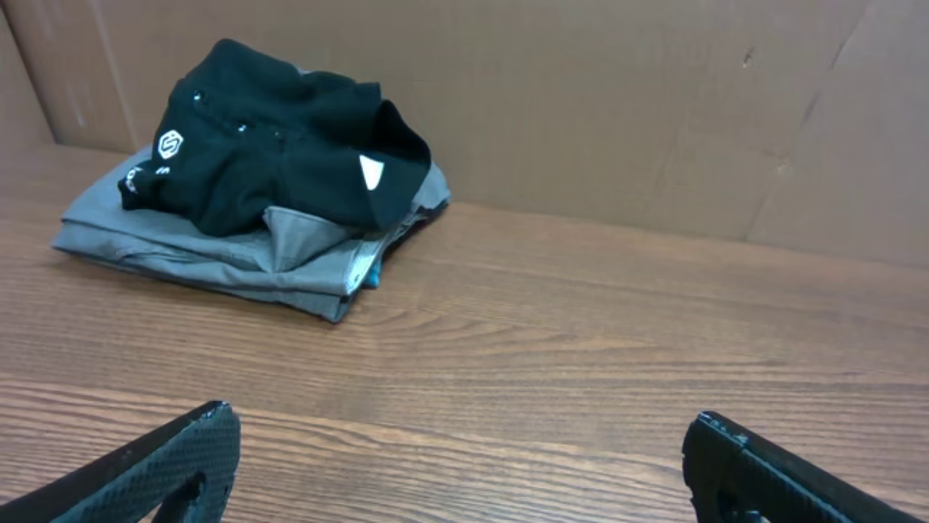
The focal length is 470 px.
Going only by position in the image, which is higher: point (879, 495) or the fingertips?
the fingertips
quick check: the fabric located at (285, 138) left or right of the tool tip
left
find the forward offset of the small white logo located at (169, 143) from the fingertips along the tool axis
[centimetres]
31.7cm
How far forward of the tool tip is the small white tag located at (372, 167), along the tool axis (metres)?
0.356m
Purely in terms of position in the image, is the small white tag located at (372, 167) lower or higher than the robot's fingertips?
higher
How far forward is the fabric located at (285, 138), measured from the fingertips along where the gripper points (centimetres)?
35.8cm
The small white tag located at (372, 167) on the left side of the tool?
yep
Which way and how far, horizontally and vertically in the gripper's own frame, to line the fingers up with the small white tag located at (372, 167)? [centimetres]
8.6cm left; 4.0cm down
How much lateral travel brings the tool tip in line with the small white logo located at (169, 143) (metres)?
0.244m left
